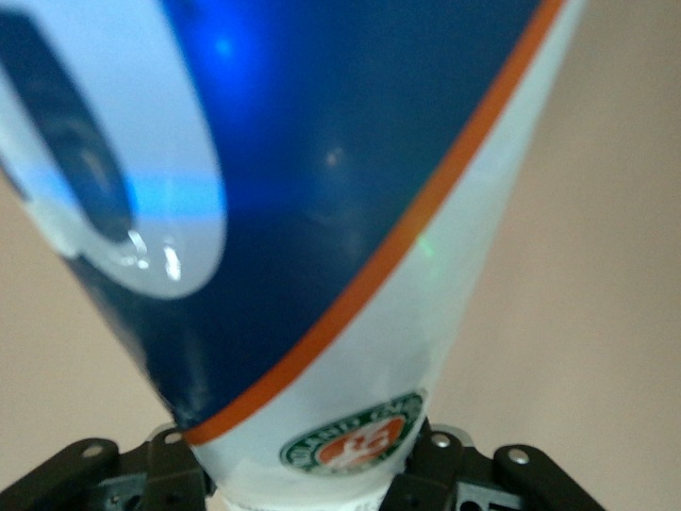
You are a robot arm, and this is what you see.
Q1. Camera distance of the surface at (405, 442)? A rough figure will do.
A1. approximately 11 cm

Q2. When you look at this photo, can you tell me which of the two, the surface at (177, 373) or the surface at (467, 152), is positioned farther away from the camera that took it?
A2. the surface at (467, 152)

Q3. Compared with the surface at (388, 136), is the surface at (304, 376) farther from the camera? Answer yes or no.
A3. no

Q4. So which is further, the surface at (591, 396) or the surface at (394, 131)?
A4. the surface at (591, 396)

